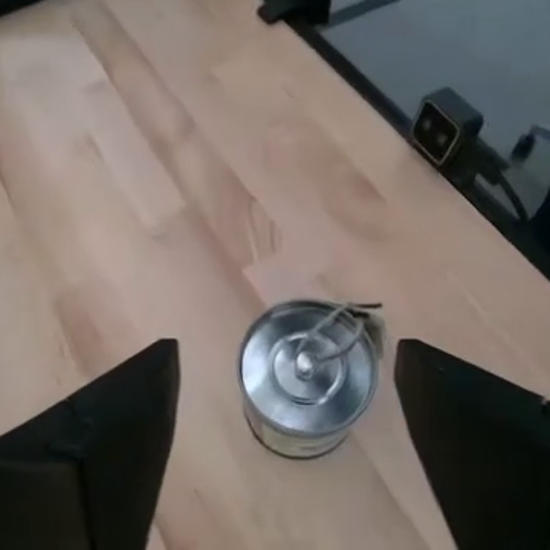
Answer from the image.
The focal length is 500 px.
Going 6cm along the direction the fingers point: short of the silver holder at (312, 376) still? Yes
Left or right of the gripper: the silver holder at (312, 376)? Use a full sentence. To bring the tool in line with the silver holder at (312, 376), nudge it right.
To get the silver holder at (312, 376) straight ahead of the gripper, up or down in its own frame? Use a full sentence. In the end effector's frame, the vertical direction toward the silver holder at (312, 376) is down.
